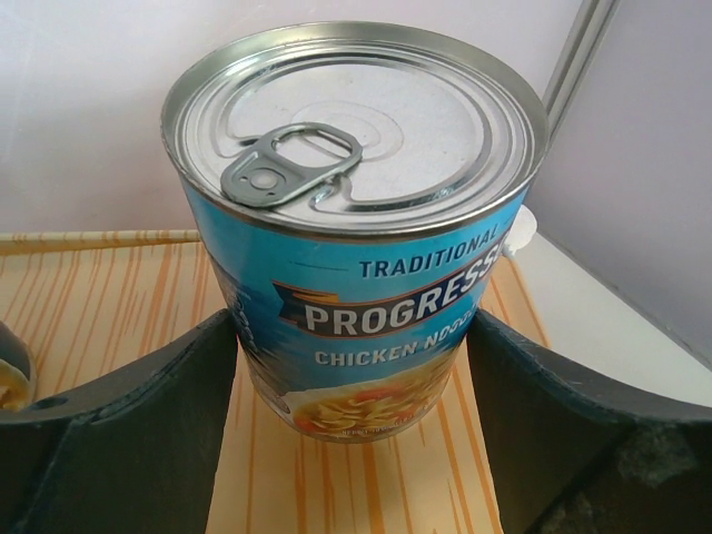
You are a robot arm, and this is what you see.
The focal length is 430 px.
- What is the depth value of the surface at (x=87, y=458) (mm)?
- 64 millimeters
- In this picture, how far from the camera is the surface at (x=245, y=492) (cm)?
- 14.5 centimeters
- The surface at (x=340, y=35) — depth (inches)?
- 4.6 inches
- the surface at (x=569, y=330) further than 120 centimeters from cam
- No
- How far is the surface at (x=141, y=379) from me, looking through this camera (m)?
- 0.087 meters
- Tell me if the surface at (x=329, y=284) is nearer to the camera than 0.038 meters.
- No
